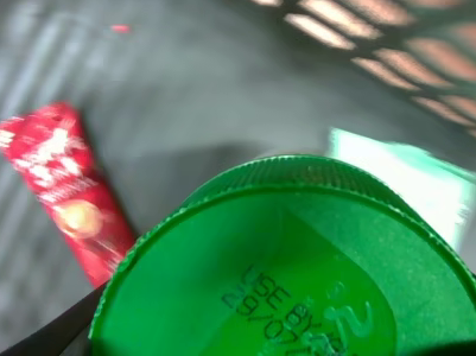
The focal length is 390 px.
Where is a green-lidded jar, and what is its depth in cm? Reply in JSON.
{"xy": [294, 266], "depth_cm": 5.9}
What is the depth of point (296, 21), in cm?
16.6
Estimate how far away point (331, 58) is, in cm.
18.9
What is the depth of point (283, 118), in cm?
19.5
